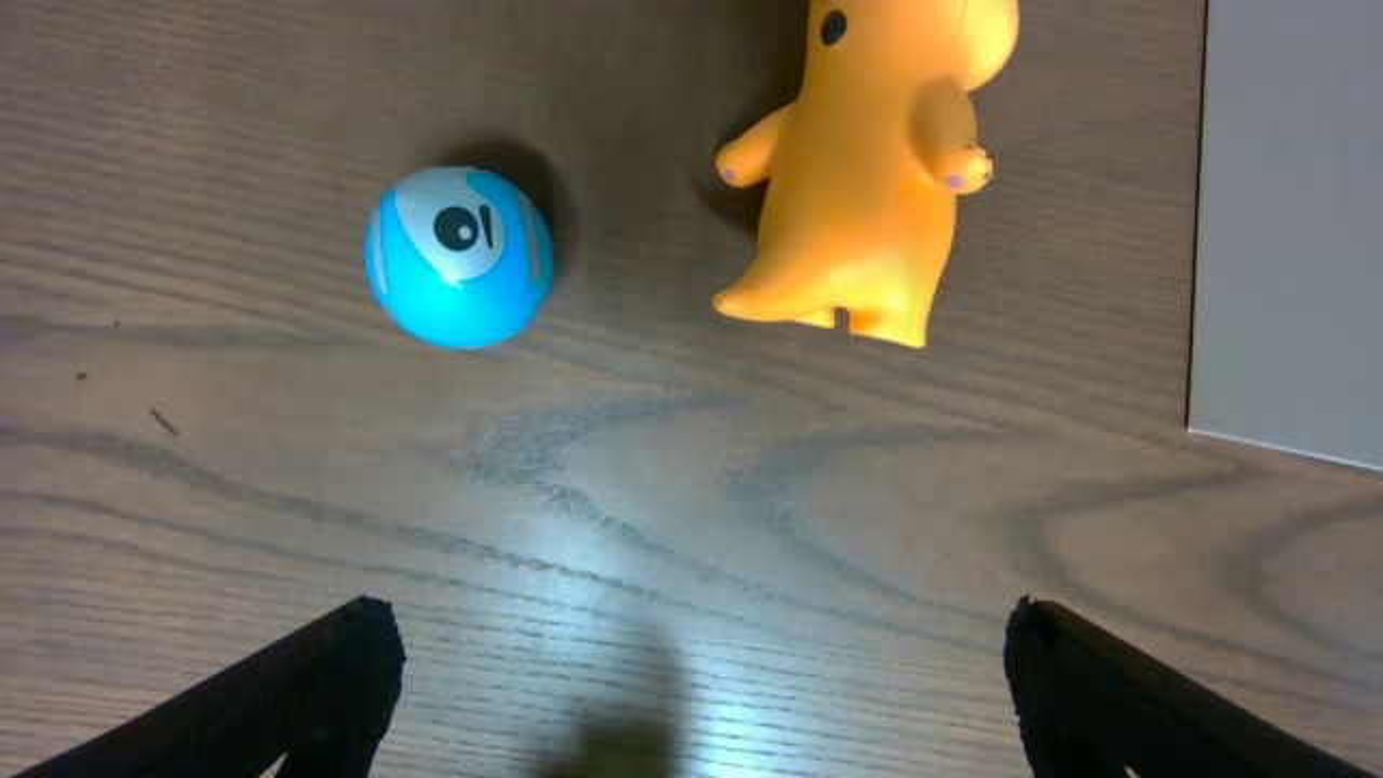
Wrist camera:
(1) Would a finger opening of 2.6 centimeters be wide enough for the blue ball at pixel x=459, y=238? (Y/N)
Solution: N
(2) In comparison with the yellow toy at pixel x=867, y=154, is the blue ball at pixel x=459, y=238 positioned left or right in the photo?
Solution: left
